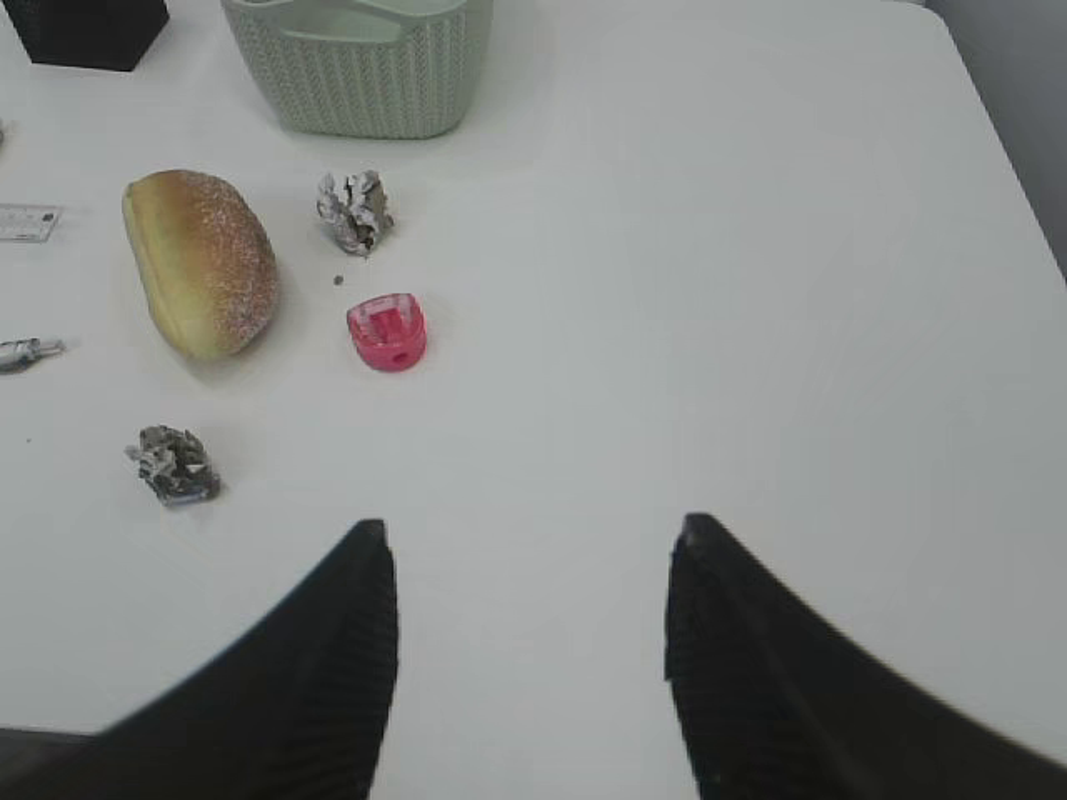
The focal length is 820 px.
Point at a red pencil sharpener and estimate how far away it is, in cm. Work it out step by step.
Position in the image: (387, 325)
Opposite edges: (377, 297), (401, 368)
Apparent span = sqrt((401 - 377)^2 + (368 - 297)^2) = 75 px
Physical span ≈ 4.0 cm
Distance = focal length * physical span / apparent span = 820 * 4.0 / 75 = 43.7 cm
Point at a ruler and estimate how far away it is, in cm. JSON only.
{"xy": [24, 224], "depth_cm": 46.2}
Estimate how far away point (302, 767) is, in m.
0.073
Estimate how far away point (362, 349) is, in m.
0.402
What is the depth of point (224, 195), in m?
0.399
